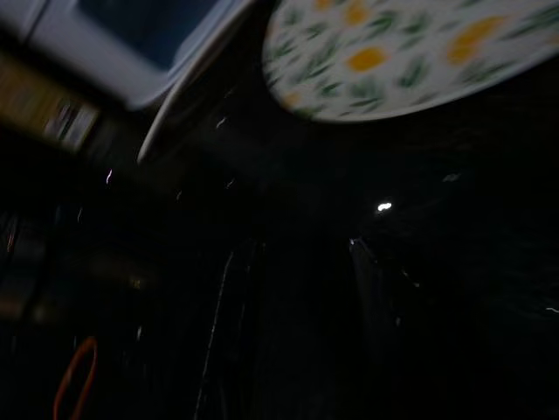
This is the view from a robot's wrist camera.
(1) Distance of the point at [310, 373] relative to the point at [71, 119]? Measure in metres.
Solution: Looks like 0.462 metres.
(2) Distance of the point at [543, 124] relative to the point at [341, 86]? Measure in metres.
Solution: Looks like 0.089 metres.
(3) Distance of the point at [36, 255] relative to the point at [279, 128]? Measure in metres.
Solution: Looks like 0.354 metres.
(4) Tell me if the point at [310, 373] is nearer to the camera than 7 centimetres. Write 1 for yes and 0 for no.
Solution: 0
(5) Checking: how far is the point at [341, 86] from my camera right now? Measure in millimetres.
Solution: Its depth is about 174 millimetres.
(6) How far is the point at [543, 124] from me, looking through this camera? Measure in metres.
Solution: Estimated at 0.110 metres.
